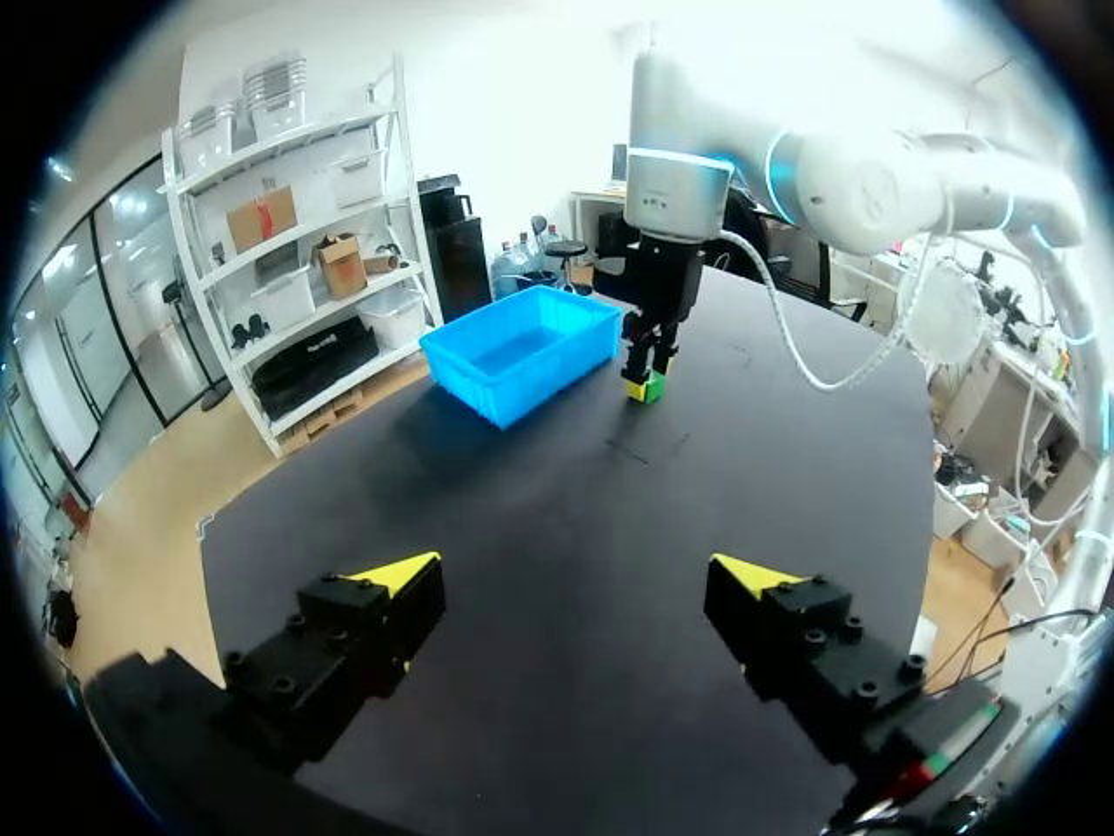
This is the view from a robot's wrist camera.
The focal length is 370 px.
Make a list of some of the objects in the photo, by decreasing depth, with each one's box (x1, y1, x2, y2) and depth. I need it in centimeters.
1. clear water bottle: [513, 232, 541, 272]; 220.7 cm
2. black stool: [545, 240, 592, 296]; 215.6 cm
3. clear water bottle: [491, 242, 529, 300]; 209.2 cm
4. white metal shelf: [270, 340, 419, 435]; 165.0 cm
5. white storage bin: [357, 286, 425, 350]; 161.7 cm
6. black bag: [252, 317, 378, 420]; 138.6 cm
7. black office chair: [705, 188, 869, 322]; 132.6 cm
8. cardboard box: [319, 235, 367, 300]; 121.4 cm
9. white storage bin: [252, 265, 315, 333]; 112.0 cm
10. white storage bin: [331, 150, 385, 207]; 108.0 cm
11. blue plastic bin: [421, 286, 621, 428]; 52.0 cm

